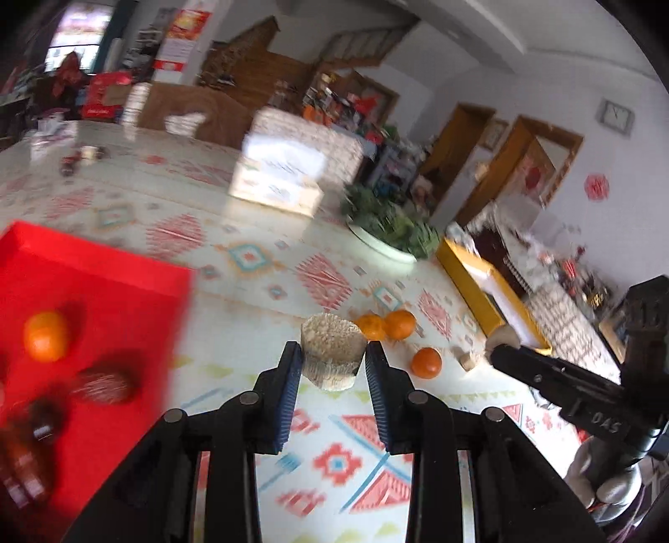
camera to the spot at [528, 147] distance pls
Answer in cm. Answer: 205.8 cm
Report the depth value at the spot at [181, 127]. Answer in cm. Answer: 63.3 cm
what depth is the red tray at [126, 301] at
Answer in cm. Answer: 15.9 cm
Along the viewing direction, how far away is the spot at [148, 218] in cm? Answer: 24.3 cm
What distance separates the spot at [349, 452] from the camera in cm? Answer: 15.9 cm
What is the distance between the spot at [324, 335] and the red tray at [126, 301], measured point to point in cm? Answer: 17.0 cm
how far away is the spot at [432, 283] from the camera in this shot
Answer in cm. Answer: 44.9 cm
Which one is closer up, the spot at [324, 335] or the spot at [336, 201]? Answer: the spot at [324, 335]
